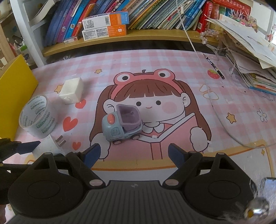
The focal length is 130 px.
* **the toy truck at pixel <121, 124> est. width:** 2.2 in
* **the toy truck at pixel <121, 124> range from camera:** 6.7 in
